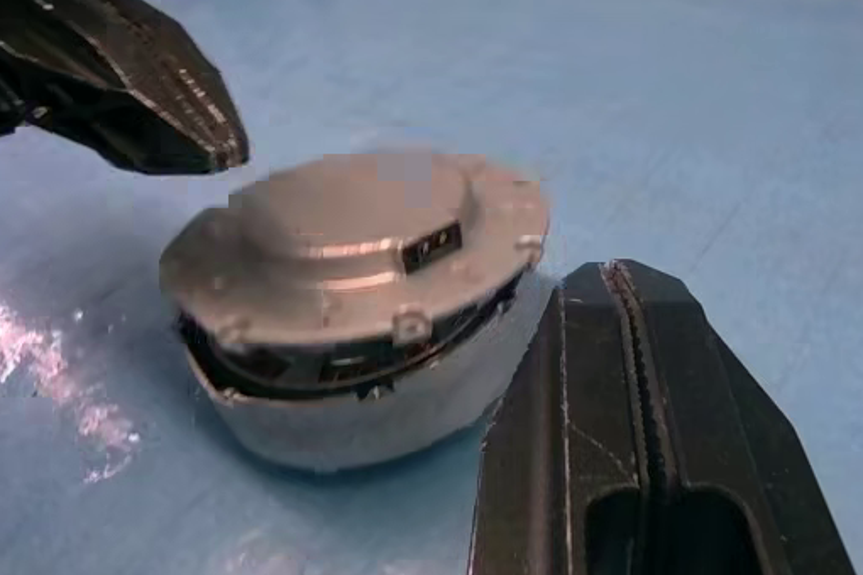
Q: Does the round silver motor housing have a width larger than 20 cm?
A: no
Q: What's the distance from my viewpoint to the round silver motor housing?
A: From the viewpoint of this photo, the round silver motor housing is 14.9 cm away.
